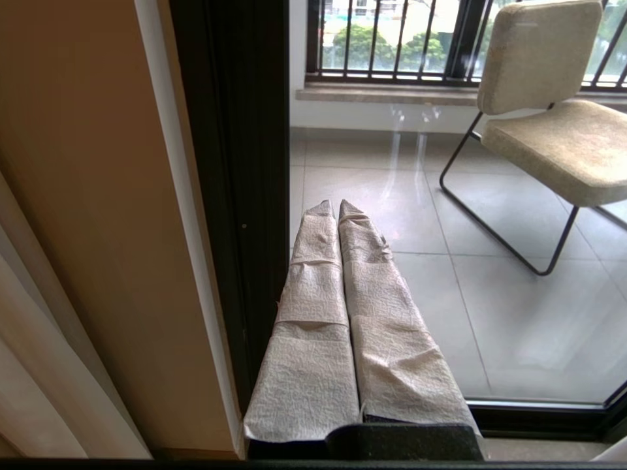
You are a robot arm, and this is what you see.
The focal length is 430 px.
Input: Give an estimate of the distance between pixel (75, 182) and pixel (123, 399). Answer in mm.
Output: 514 mm or so.
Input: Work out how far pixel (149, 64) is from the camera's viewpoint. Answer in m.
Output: The depth is 0.39 m.
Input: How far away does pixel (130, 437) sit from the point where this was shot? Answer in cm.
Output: 74 cm.
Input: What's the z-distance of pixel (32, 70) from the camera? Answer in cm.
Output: Looks like 39 cm.
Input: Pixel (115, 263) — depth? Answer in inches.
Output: Depth: 22 in.
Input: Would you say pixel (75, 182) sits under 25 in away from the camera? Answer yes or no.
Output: yes
